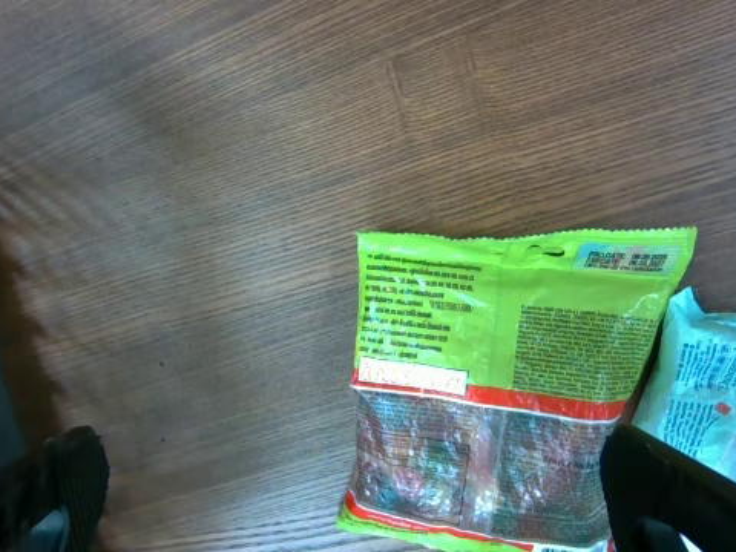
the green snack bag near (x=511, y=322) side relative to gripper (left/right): right
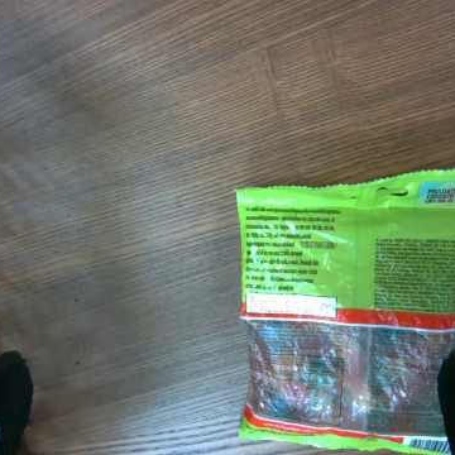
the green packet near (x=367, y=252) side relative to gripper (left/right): right
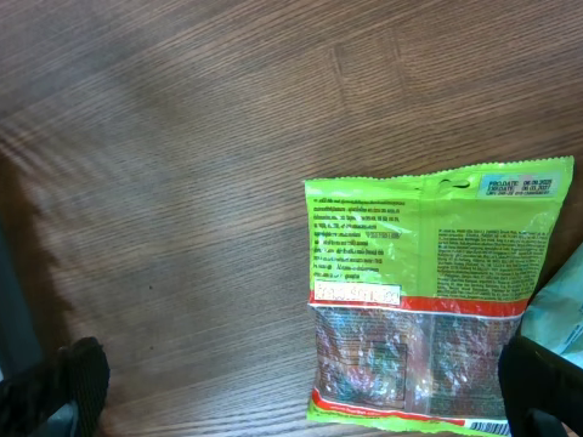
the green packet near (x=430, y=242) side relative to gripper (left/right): right
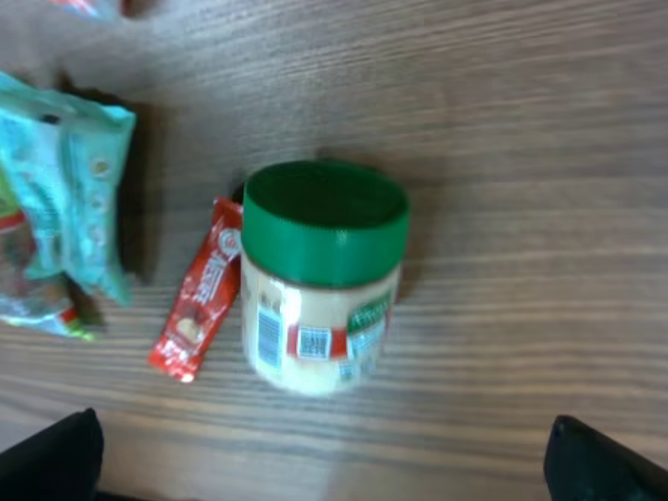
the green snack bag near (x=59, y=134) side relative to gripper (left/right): left
